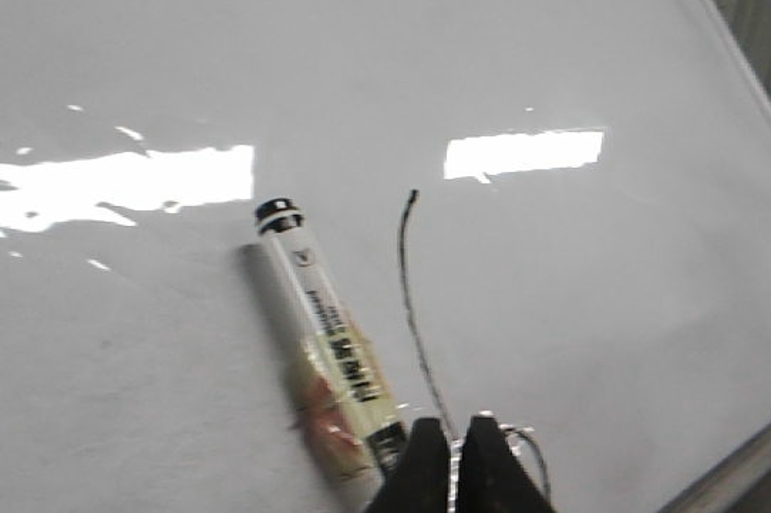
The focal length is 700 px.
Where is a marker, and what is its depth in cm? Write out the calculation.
Pixel: (349, 382)
Endpoints: (260, 206), (375, 464)
Apparent size = √((375 − 260)² + (464 − 206)²) = 282 px
Actual size ≈ 8.8 cm
Depth = focal length × actual size ÷ apparent size = 700 × 8.8 ÷ 282 = 21.8 cm
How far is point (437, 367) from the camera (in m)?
0.268
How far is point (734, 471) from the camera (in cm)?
36.0
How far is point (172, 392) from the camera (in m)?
0.202
